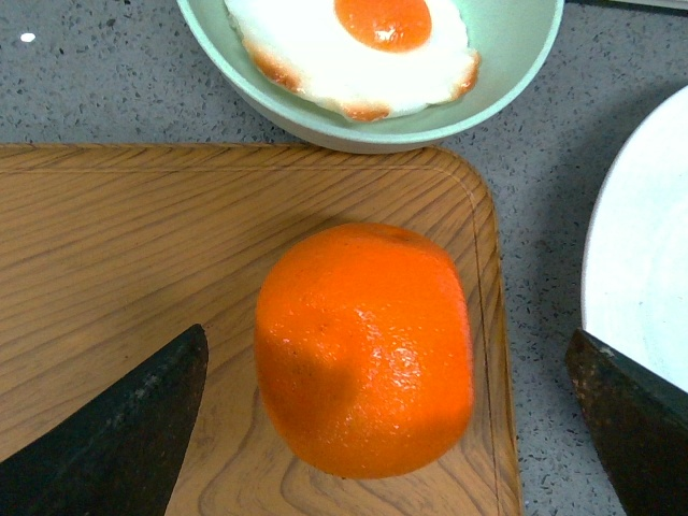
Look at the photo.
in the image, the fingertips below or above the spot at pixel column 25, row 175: Below.
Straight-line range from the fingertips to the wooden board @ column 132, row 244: 11 cm.
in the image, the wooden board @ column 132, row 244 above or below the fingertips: Above.
